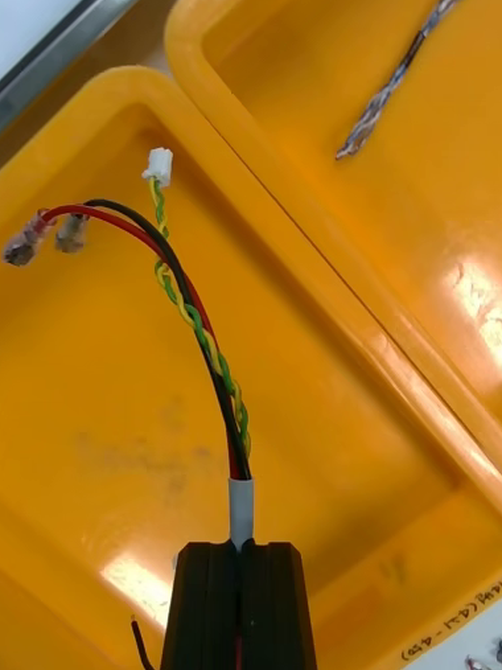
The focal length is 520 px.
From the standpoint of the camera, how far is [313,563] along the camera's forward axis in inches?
14.37

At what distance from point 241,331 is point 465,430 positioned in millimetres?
133

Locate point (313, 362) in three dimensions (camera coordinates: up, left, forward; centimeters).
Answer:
(-1.7, -3.8, 32.1)

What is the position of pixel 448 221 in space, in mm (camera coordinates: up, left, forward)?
(66, -115, 301)

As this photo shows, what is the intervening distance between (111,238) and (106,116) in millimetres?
88

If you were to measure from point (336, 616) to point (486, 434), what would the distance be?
0.168 m

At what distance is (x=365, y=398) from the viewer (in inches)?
13.04

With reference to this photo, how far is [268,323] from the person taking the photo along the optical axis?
31.1cm

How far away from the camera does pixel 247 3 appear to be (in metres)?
0.215

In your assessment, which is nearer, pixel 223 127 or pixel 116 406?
pixel 223 127

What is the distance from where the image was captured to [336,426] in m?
0.335

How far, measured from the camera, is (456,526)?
13.17 inches

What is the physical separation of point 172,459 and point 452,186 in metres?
0.234

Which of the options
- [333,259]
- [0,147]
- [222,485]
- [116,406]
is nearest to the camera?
[333,259]

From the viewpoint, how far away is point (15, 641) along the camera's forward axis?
32.5 centimetres

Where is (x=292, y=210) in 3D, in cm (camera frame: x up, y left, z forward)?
(5.5, -1.8, 22.9)

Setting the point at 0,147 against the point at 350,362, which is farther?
the point at 350,362

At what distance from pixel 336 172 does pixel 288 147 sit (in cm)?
3.0

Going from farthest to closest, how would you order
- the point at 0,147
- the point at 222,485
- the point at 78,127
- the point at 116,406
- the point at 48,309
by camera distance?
1. the point at 222,485
2. the point at 116,406
3. the point at 48,309
4. the point at 0,147
5. the point at 78,127

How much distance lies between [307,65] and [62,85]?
0.129 metres

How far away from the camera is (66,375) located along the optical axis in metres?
0.309

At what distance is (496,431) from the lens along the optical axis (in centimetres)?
27.2
